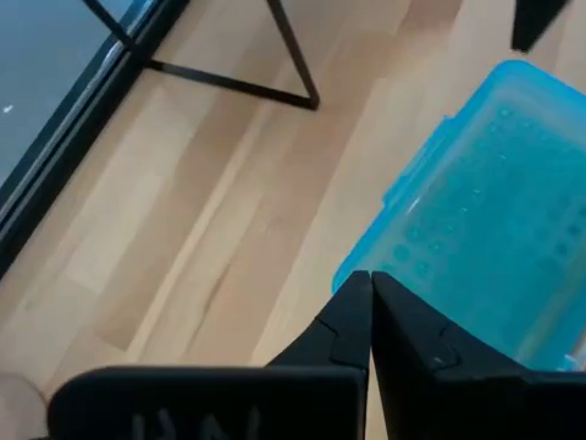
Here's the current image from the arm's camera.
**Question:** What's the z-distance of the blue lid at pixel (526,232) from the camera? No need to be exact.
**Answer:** The camera is separated from the blue lid at pixel (526,232) by 10 inches.

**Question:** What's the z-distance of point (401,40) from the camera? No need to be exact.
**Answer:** The camera is separated from point (401,40) by 14 inches.

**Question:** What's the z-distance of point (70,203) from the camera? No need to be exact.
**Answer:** The camera is separated from point (70,203) by 15 inches.

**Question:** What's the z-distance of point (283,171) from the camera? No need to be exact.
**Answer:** The camera is separated from point (283,171) by 13 inches.

